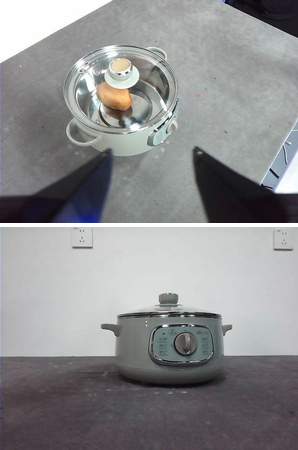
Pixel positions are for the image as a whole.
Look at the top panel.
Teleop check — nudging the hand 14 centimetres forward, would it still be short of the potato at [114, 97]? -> yes
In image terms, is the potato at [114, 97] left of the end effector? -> yes
